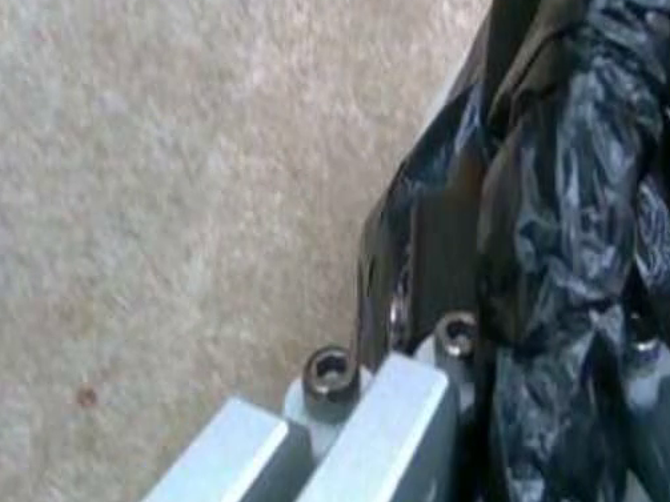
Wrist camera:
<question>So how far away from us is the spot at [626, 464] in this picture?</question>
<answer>About 95mm.</answer>
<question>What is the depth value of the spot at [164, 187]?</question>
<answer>I'd estimate 391mm.</answer>
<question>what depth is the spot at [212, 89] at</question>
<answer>The depth is 420mm.</answer>
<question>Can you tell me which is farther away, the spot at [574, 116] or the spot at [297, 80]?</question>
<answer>The spot at [297, 80], I'd say.</answer>
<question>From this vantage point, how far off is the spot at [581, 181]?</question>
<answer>Approximately 97mm.</answer>
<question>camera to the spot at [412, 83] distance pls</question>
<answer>About 465mm.</answer>
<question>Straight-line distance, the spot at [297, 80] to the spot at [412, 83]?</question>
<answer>About 84mm apart.</answer>
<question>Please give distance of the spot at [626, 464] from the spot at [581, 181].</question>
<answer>Looks like 33mm.</answer>
